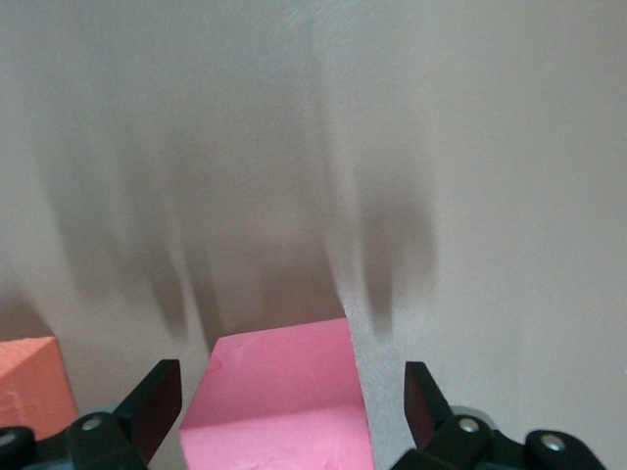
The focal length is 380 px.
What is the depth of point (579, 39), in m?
0.146
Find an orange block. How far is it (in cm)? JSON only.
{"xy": [35, 394], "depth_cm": 15.5}
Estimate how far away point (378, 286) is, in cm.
16.7
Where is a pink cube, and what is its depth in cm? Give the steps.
Location: (277, 403)
Edges: (183, 420), (361, 393)
Size in pixels = sqrt((361 - 183)^2 + (420 - 393)^2) = 180 px
Actual size ≈ 5.5 cm
Depth = focal length * actual size / size in pixels = 380 * 5.5 / 180 = 11.6 cm
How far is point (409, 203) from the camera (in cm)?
15.9
